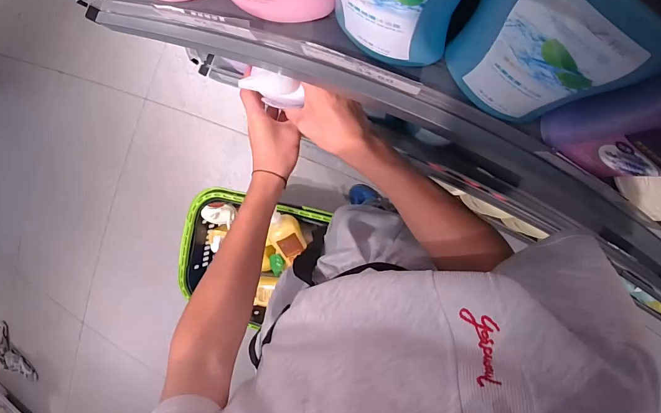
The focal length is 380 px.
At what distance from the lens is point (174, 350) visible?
351mm

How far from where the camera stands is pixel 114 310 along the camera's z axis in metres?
1.541

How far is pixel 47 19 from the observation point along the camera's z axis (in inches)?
57.71

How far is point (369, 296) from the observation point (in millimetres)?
325

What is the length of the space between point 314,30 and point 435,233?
23.0cm

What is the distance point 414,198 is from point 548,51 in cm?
25.3

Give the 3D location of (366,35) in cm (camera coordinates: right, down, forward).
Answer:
(3.3, -12.6, 26.8)

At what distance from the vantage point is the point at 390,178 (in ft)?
1.334

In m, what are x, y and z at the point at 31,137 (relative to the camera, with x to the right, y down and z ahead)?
(-1.573, -0.383, 1.573)

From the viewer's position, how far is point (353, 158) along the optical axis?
41.5 cm

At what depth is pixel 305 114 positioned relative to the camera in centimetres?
42.5

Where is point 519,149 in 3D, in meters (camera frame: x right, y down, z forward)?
(0.170, -0.047, 0.307)

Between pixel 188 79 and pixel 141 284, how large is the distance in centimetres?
92.8

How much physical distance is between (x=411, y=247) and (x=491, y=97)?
250 mm

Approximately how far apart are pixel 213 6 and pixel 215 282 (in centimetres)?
28.5

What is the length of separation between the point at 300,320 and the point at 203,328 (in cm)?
10.1

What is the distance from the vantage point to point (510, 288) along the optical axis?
9.09 inches

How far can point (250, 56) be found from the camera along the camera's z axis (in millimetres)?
330
